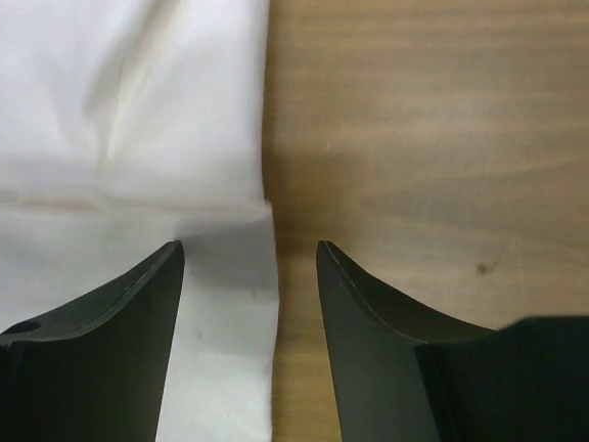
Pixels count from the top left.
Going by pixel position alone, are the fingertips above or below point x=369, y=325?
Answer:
above
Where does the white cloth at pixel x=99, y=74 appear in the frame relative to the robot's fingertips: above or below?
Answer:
above
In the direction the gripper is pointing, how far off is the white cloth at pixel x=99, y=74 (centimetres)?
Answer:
7.5
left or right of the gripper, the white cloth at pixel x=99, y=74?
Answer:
left
